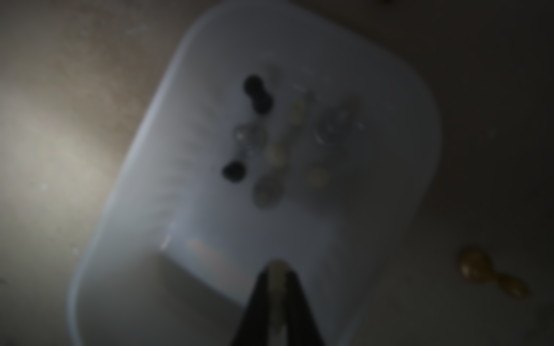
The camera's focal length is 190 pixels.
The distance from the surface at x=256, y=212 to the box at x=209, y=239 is 5.0 centimeters.
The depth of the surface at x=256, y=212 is 17.8 centimeters.
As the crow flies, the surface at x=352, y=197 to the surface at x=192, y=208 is 14.4 centimeters.
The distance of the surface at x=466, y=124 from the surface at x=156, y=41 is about 29.2 centimeters.
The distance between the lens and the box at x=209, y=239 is 18.1 centimeters.
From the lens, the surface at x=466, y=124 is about 16.8 centimeters away.
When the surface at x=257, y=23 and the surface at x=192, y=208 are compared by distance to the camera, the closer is the surface at x=257, y=23.
